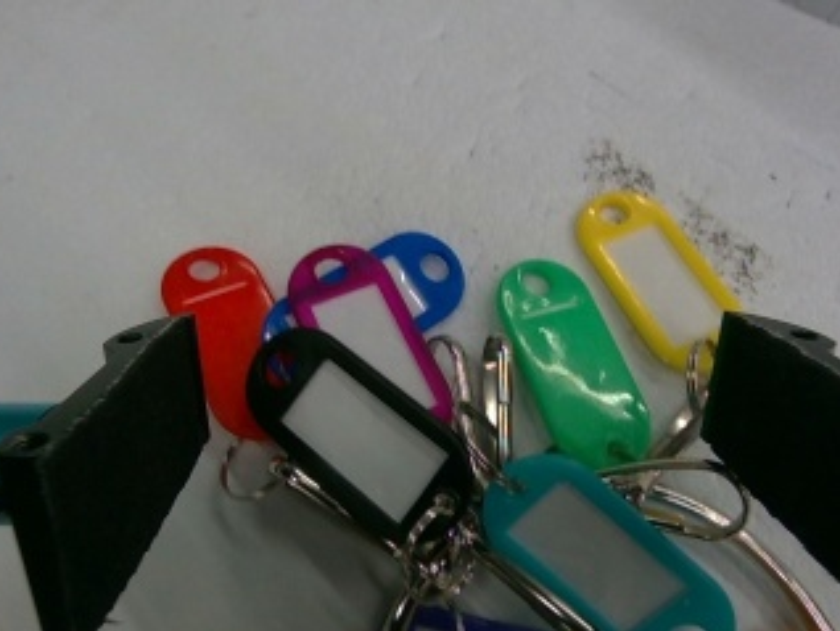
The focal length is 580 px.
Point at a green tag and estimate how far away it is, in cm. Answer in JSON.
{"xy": [574, 370], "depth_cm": 11.6}
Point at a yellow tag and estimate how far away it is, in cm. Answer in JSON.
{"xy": [672, 294], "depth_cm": 12.6}
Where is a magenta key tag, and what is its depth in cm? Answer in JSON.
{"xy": [352, 304], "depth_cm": 11.9}
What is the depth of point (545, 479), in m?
0.100
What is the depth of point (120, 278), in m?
0.133
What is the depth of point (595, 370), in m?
0.116
